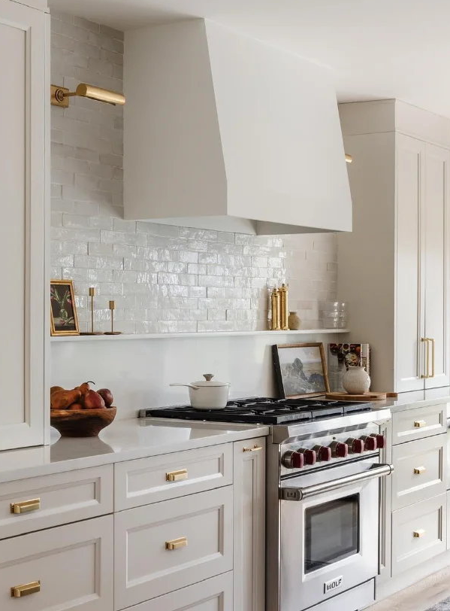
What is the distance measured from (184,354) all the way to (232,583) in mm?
1233

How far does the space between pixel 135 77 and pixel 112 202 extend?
0.57 meters

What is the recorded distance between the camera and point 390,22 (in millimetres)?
4135

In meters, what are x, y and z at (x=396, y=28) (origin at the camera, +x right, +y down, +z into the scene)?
(0.74, -1.19, 4.23)

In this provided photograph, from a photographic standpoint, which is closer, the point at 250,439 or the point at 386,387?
the point at 250,439

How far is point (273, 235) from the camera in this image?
17.3 ft

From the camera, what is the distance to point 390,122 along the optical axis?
18.3 ft

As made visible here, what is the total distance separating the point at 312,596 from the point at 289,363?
5.01 feet

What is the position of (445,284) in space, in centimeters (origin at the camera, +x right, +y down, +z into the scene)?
(140, -14, 614)

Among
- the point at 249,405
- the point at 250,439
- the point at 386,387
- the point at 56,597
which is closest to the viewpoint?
the point at 56,597

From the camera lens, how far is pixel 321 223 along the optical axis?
4.80m

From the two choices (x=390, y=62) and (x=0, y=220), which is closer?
(x=0, y=220)

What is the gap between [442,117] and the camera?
238 inches

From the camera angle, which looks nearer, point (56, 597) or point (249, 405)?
point (56, 597)

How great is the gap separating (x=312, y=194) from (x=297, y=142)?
269mm

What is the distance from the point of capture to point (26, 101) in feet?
10.6

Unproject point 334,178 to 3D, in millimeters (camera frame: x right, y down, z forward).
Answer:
(558, -643, 4957)

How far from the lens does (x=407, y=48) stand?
4.53 m

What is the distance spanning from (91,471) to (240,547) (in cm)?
95

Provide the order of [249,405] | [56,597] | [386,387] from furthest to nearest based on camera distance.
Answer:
[386,387], [249,405], [56,597]

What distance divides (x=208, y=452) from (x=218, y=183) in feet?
3.80

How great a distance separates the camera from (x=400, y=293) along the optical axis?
565 centimetres

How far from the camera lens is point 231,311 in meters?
4.91
